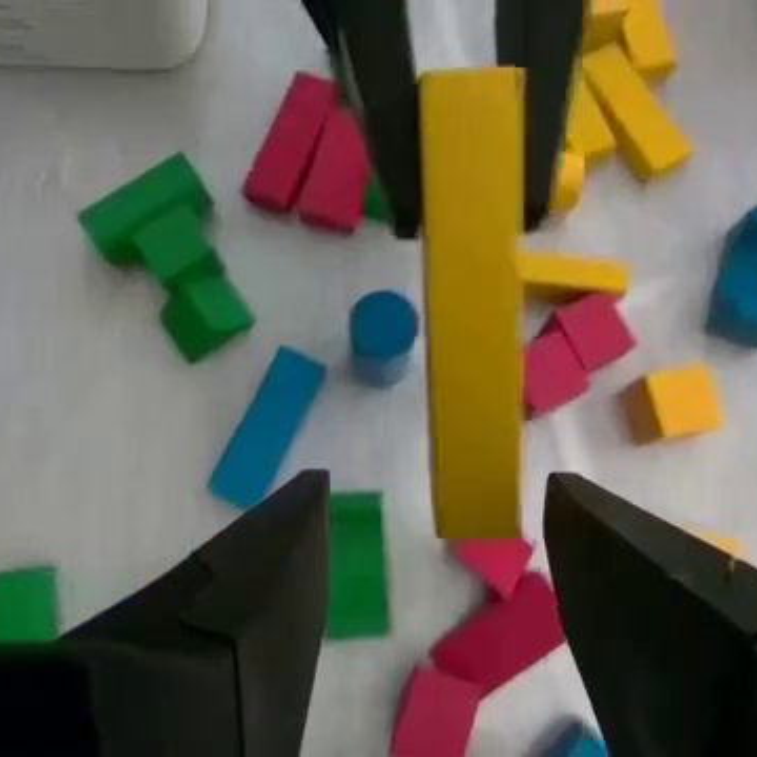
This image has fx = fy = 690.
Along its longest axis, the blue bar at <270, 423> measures 7.6 centimeters.
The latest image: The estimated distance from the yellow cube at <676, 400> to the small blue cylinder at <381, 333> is 13.9 centimeters.
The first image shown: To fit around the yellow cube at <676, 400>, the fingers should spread 4.3 centimeters.
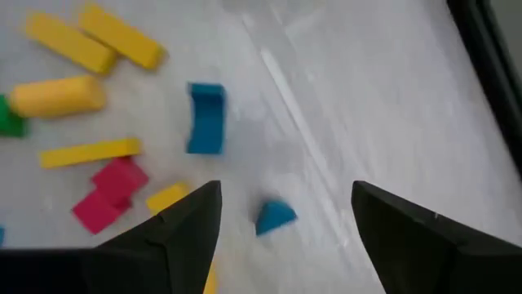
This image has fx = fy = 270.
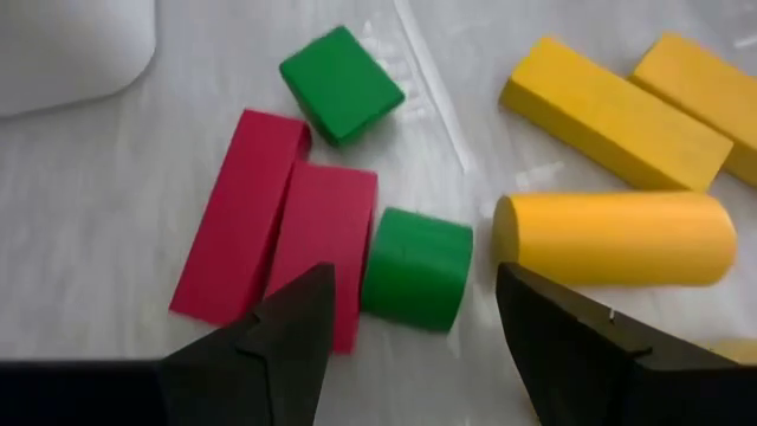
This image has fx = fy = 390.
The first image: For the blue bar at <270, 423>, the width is 2.5 centimeters.
